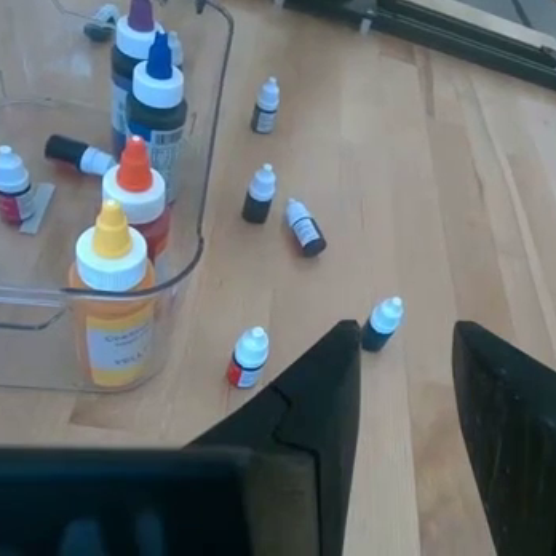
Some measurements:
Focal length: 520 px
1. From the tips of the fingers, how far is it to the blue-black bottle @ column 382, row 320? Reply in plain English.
Straight-line range from the fingertips to the blue-black bottle @ column 382, row 320: 211 millimetres.
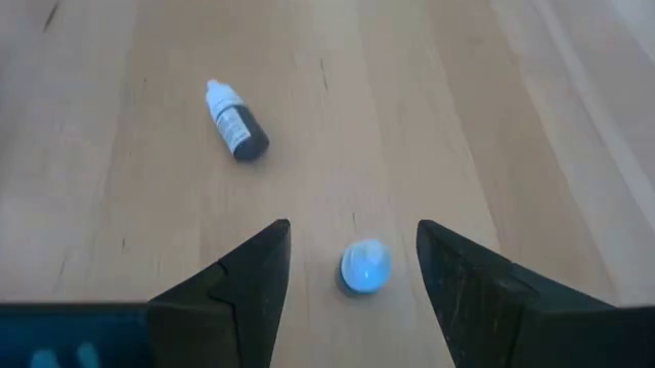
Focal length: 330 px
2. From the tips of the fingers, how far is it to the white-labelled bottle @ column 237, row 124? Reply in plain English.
Straight-line range from the fingertips to the white-labelled bottle @ column 237, row 124: 86 millimetres.
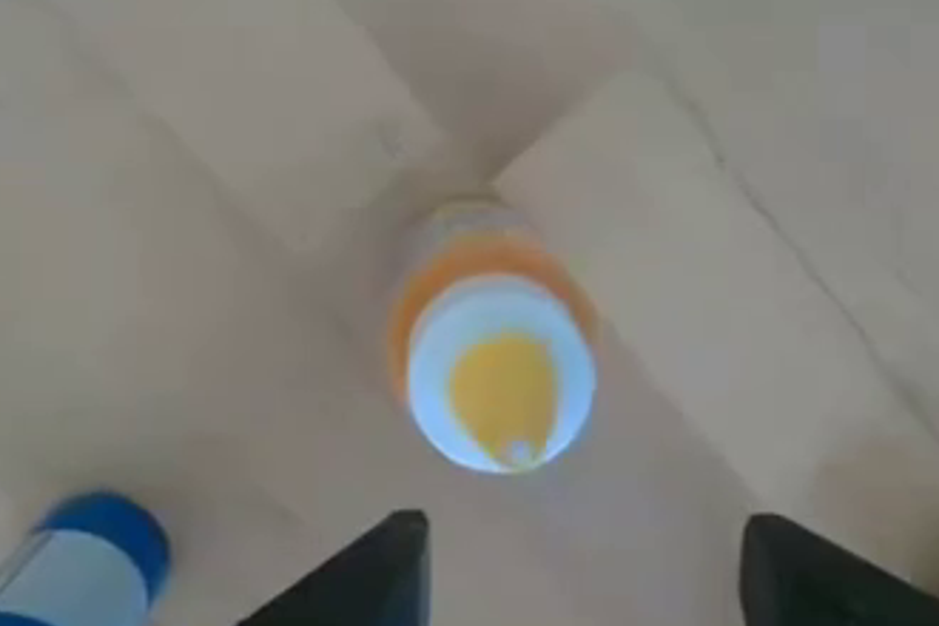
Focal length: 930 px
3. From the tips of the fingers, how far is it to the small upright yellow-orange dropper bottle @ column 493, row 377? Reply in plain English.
Straight-line range from the fingertips to the small upright yellow-orange dropper bottle @ column 493, row 377: 31 millimetres.
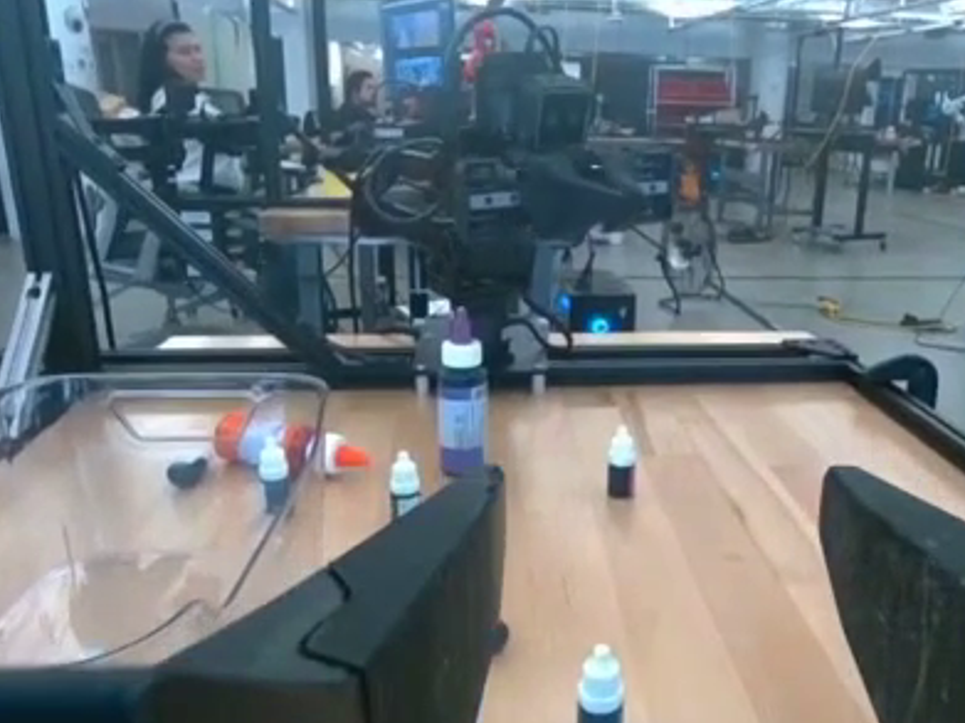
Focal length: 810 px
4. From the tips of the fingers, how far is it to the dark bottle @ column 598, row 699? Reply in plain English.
Straight-line range from the fingertips to the dark bottle @ column 598, row 699: 237 millimetres.
